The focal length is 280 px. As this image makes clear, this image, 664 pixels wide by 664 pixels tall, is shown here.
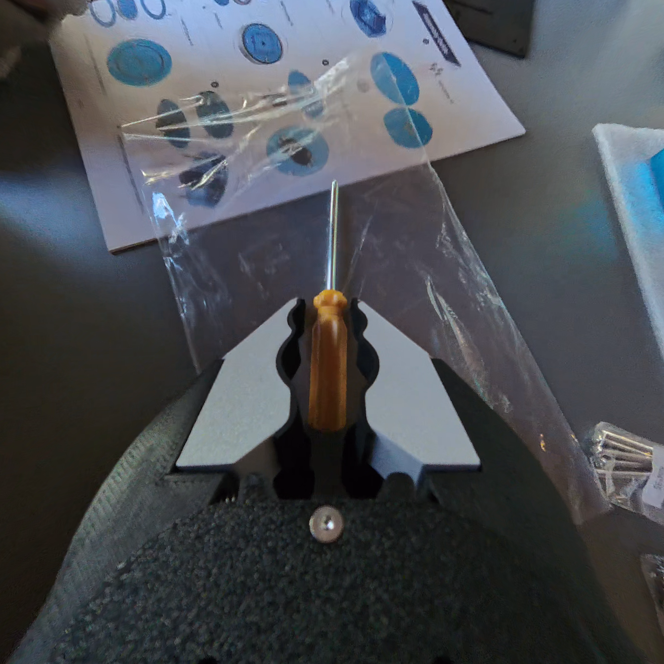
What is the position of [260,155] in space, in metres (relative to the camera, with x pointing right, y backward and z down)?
(-0.045, -0.176, -0.112)

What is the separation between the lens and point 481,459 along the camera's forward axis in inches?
2.52

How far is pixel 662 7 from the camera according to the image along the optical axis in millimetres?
262

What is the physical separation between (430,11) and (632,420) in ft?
1.078

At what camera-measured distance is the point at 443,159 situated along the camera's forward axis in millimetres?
191

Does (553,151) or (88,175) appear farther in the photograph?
(553,151)

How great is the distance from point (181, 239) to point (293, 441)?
0.138 m

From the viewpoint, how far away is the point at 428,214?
178mm

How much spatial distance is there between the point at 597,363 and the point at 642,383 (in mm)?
28

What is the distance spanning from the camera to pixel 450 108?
20.3 cm

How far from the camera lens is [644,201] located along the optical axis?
19.3 centimetres

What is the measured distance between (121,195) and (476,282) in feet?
0.702

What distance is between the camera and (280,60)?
0.646 ft

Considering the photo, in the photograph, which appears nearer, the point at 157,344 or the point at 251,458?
the point at 251,458

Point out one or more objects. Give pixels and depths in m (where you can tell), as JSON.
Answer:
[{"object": "thin metal shaft", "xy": [333, 233], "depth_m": 0.161}, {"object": "printed instruction sheet", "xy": [251, 89], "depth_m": 0.189}, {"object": "orange-handled screwdriver", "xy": [328, 366], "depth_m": 0.133}, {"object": "dark flat plate", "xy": [503, 25], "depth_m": 0.231}, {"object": "clear plastic bag", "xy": [413, 287]}]

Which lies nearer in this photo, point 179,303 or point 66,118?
point 179,303

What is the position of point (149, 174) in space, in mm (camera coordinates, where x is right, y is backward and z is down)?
(-108, -165, -93)

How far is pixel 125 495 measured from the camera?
0.189ft
